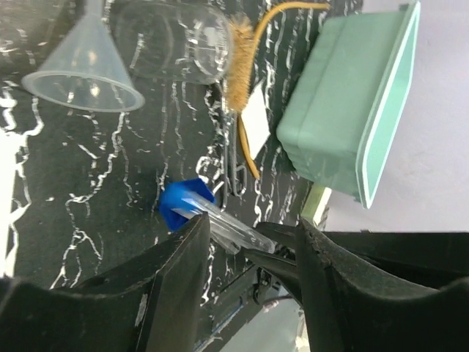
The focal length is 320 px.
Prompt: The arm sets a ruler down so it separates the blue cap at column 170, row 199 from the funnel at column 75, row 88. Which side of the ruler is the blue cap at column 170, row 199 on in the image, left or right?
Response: right

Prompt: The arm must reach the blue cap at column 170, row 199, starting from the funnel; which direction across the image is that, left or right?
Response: right

